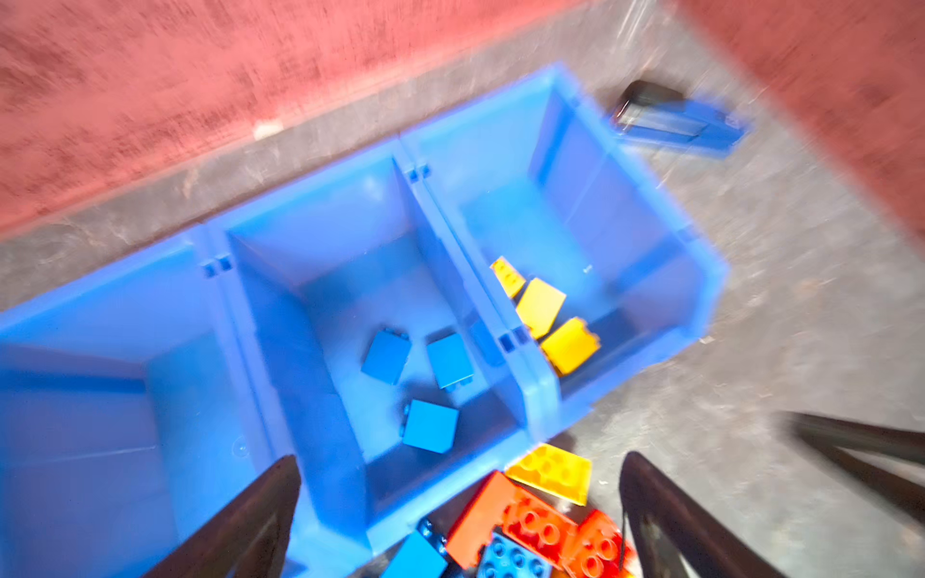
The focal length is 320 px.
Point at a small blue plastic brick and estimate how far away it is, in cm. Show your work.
Pixel: (387, 358)
Edge pixels: (369, 347), (406, 363)
Apparent size = sqrt((406 - 369)^2 + (363 - 347)^2) = 40 px
Real size ≈ 3.6 cm
Depth = focal length * real size / apparent size = 320 * 3.6 / 40 = 28.8 cm
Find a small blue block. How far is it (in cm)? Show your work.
Pixel: (429, 426)
Edge pixels: (406, 421), (455, 432)
Apparent size = sqrt((455 - 406)^2 + (432 - 421)^2) = 50 px
Real size ≈ 4.0 cm
Depth = focal length * real size / apparent size = 320 * 4.0 / 50 = 25.6 cm
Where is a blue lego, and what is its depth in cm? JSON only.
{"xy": [416, 557], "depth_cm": 23.4}
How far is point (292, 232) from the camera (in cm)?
26.9
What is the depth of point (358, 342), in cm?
31.2
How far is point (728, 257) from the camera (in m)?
0.35
